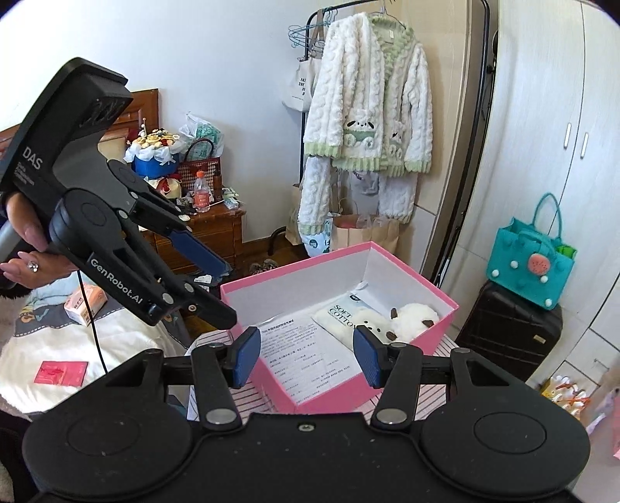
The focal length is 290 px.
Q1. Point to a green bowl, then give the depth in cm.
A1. Not in view.

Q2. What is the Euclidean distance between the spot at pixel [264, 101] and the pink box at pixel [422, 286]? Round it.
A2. 132 centimeters.

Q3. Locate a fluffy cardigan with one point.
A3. [372, 105]

